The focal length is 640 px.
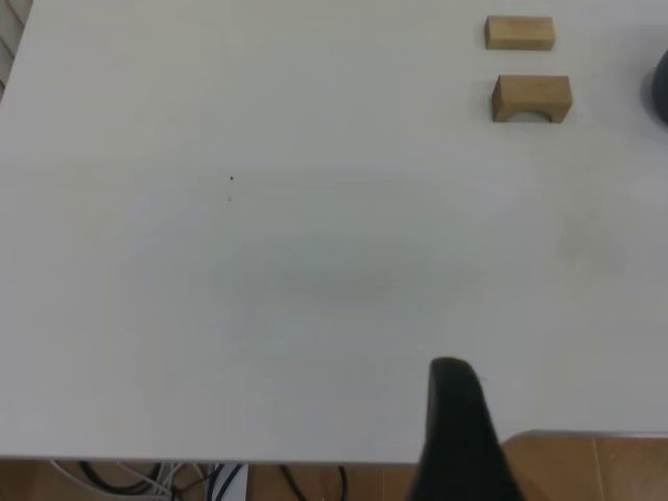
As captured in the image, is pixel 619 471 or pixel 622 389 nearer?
pixel 622 389

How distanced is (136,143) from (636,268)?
0.43 m

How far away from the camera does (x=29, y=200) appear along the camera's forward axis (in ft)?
1.77

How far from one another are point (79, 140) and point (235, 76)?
150mm

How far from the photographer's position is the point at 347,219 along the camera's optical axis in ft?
1.75

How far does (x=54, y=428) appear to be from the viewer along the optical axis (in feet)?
1.51

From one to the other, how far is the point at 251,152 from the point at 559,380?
0.31 meters

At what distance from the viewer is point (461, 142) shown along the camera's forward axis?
567 millimetres

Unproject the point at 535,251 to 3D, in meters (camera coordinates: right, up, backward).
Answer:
(0.158, 0.006, -0.521)

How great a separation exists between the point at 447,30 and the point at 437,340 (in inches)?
12.39

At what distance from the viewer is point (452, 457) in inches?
3.51

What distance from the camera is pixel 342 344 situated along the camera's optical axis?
0.49 metres

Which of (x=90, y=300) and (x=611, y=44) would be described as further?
(x=611, y=44)

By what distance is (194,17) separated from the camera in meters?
0.63

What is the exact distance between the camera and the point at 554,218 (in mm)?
534

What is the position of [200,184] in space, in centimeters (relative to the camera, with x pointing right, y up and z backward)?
(-12.0, 6.3, -54.7)

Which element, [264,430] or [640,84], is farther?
[640,84]

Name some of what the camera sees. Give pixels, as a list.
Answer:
- cup (660, 89)
